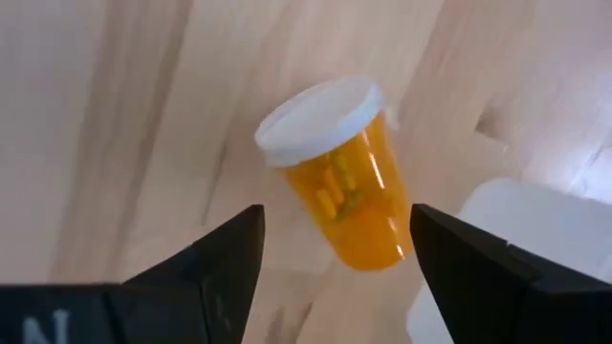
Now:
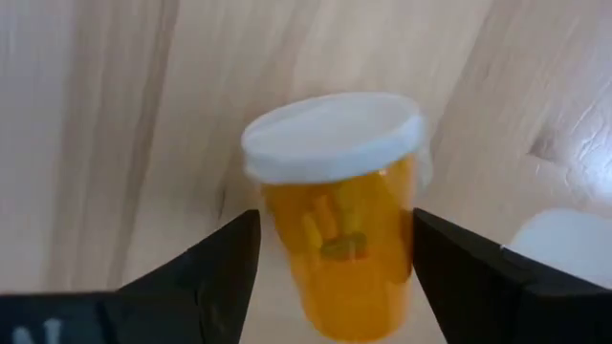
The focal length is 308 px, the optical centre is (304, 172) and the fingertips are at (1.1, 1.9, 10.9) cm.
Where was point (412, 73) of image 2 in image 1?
[380, 60]
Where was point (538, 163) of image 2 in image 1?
[484, 140]
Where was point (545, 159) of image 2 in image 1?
[489, 136]
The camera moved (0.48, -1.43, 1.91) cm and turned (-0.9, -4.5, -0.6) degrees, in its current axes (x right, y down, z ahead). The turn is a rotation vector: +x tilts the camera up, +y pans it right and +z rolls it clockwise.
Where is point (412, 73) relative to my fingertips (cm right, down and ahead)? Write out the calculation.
Match in image 1: (380, 60)
Lens distortion: small
Corrected for the turn = (380, 60) rotated by (0.9, 4.5, 0.6) degrees = (408, 53)
Parallax in y = 53 − 73 = -20 px
Pixels from centre = 53 − 172 = -119 px
Depth = (focal length × move down − pixels from centre × move ahead) / parallax = (308 × (-1.43) − (-119) × 1.91) / (-20) = (-440.44 − (-227.29)) / (-20) = -213.15 / (-20) = 10.7 cm
Right of the camera = (x − centre x) × depth / focal length = (412 − 304) × 10.7 / 308 = 3.8 cm
Down from the camera = (y − centre y) × depth / focal length = (73 − 172) × 10.7 / 308 = -3.4 cm
Offset = (right, down, depth) − fingertips = (3.8, -3.4, 10.7) − (1.1, 1.9, 10.9) = (2.7, -5.3, -0.2) cm
Between the fingers? no
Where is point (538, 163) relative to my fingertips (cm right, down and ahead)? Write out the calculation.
Match in image 1: (484, 140)
Lens distortion: small
Corrected for the turn = (484, 140) rotated by (0.9, 4.5, 0.6) degrees = (519, 135)
Parallax in y = 135 − 163 = -28 px
Pixels from centre = 135 − 172 = -37 px
Depth = (focal length × move down − pixels from centre × move ahead) / parallax = (308 × (-1.43) − (-37) × 1.91) / (-28) = (-440.44 − (-70.67)) / (-28) = -369.77 / (-28) = 13.2 cm
Right of the camera ≈ 10.2 cm
Down from the camera ≈ -0.4 cm
Offset = (right, down, depth) − fingertips = (10.2, -0.4, 13.2) − (1.1, 1.9, 10.9) = (9.1, -2.3, 2.3) cm
Between the fingers? no
